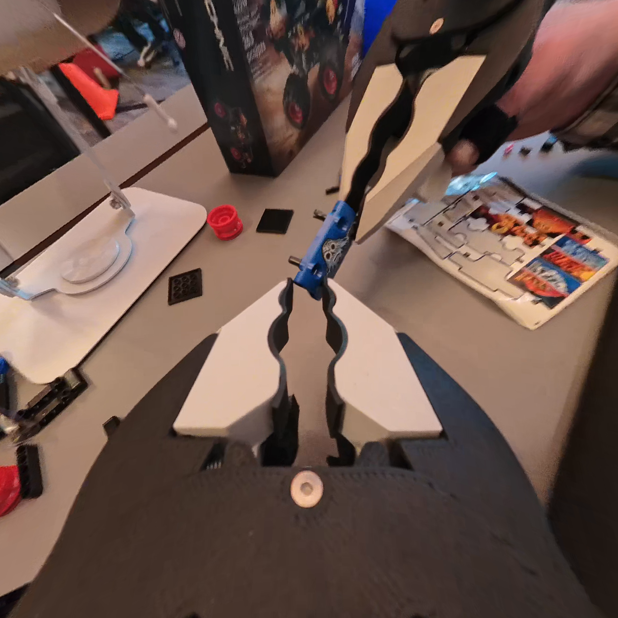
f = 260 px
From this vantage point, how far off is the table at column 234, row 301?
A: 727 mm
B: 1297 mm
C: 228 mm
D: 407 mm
C

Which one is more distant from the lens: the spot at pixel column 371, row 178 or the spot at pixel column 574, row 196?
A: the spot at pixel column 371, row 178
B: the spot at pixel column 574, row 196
B

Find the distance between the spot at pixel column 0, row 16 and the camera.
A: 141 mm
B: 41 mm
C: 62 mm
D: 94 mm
A

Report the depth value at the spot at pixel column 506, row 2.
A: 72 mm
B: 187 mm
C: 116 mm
C

